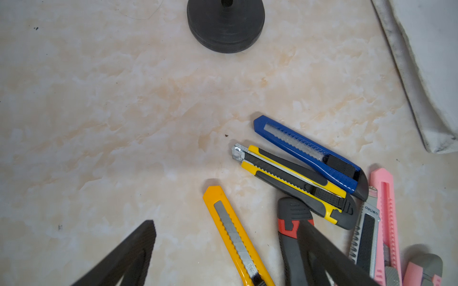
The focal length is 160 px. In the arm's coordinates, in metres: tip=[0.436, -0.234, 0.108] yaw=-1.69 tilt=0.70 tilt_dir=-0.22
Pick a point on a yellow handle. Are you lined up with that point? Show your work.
Yellow handle: pixel (213, 195)
Going straight down, the gripper lands at: (220, 206)
Error right in the image ≈ -0.008 m
Error up in the image ≈ 0.012 m
Image right, in the arm's axes = (cos(yaw), sin(yaw)) = (cos(-1.69), sin(-1.69)) = (-0.119, -0.993)
Image up, in the arm's axes = (-sin(yaw), cos(yaw)) = (0.993, -0.119)
Move = error right · image right + error up · image up = -0.008 · (-0.119, -0.993) + 0.012 · (0.993, -0.119) = (0.013, 0.007) m
New position = tip + move = (0.436, -0.234) + (0.013, 0.007) = (0.449, -0.227) m
Distance to move = √(0.013² + 0.007²) = 0.015 m
Lined up (within 0.02 m)? 0.015 < 0.02, so yes
